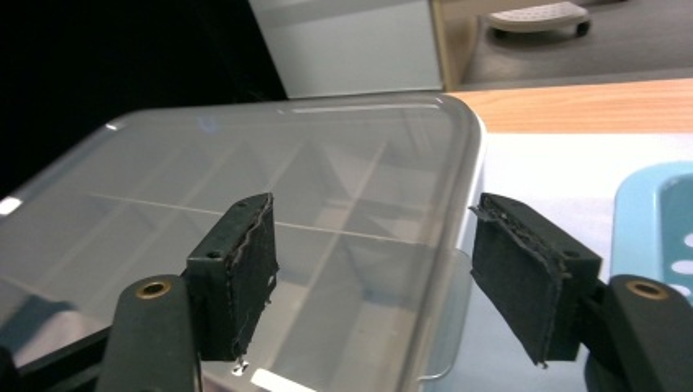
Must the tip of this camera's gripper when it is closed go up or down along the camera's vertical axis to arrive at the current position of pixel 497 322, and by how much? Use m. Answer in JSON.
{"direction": "down", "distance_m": 0.057}

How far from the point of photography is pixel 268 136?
0.256m

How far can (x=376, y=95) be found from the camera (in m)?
1.514

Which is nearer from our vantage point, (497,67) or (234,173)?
(234,173)

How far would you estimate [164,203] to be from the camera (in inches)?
9.67

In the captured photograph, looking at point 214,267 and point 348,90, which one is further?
point 348,90

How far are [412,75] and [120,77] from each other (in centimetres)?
100.4

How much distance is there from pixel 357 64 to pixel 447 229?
4.661 feet

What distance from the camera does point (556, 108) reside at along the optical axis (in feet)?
1.003

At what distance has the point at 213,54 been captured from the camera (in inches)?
50.75

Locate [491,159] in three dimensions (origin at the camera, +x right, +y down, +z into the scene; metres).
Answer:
(0.107, -0.027, 0.261)

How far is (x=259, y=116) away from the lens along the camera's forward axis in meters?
0.261

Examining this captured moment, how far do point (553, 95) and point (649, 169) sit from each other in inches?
9.37

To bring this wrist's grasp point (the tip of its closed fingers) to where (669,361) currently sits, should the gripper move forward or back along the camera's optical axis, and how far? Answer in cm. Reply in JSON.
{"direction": "back", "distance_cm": 6.6}

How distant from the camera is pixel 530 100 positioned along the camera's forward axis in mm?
325

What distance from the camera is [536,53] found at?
147.9 cm

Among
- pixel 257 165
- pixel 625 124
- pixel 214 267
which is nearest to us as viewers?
pixel 214 267

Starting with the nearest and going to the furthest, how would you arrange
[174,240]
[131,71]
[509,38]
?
[174,240] → [131,71] → [509,38]

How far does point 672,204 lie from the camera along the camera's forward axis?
0.117 metres

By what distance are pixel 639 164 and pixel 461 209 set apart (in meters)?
0.177

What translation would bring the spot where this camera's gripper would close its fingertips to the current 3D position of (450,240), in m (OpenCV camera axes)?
(0.027, 0.009, 0.009)

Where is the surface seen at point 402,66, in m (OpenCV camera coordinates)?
(0.223, -0.505, 1.379)

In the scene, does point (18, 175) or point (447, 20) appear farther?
point (447, 20)

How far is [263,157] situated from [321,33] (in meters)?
1.296

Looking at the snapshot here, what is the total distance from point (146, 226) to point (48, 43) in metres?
0.995

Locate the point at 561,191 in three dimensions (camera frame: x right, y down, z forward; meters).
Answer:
(0.136, -0.002, 0.222)

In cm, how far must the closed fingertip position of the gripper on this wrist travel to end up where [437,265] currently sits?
2.6
